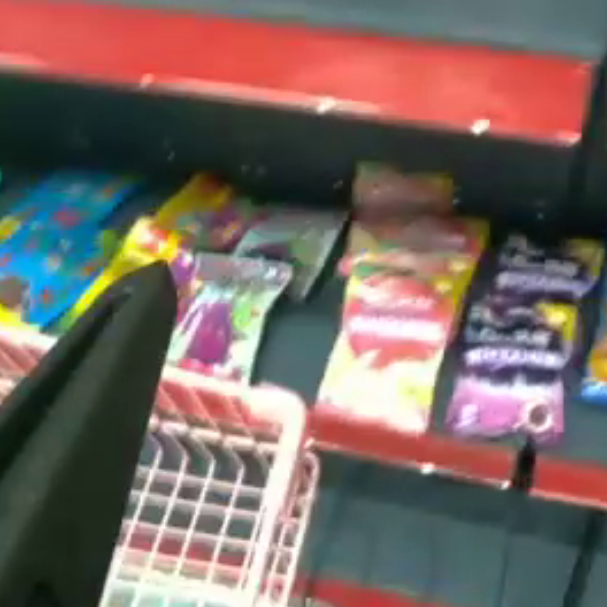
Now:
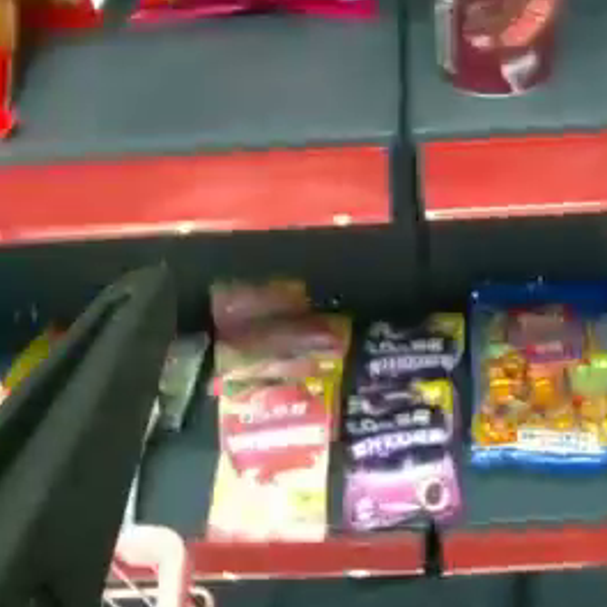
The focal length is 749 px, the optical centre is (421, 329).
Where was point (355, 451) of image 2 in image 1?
[469, 357]
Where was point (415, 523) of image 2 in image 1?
[513, 438]
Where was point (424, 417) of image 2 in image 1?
[543, 339]
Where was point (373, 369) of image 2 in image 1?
[502, 280]
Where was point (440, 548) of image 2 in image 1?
[532, 468]
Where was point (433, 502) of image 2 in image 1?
[535, 423]
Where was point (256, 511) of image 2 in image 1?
[365, 393]
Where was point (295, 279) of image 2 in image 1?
[441, 174]
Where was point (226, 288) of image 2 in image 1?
[374, 170]
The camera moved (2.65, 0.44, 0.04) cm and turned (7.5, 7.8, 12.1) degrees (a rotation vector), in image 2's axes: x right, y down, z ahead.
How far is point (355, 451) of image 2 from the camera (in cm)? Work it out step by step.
Match in image 1: (469, 357)
Lens distortion: small
With the camera's turn undone = (469, 357) rotated by (-7.5, -7.8, -12.1) degrees = (383, 456)
Shift in x = 383 - 355 = 28 px
Pixels from centre = 383 - 421 = -38 px
Depth = (focal length × move right - pixels from centre × move ahead) / shift = (749 × 2.65 - (-38) × 0.04) / 28 = (1984.85 - (-1.52)) / 28 = 1986.37 / 28 = 70.9 cm
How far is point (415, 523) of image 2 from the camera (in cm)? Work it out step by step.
Match in image 1: (513, 438)
Lens distortion: small
With the camera's turn undone = (513, 438) rotated by (-7.5, -7.8, -12.1) degrees = (444, 527)
Shift in x = 444 - 415 = 29 px
Pixels from centre = 444 - 421 = 23 px
Depth = (focal length × move right - pixels from centre × move ahead) / shift = (749 × 2.65 - 23 × 0.04) / 29 = (1984.85 - 0.92) / 29 = 1983.93 / 29 = 68.4 cm
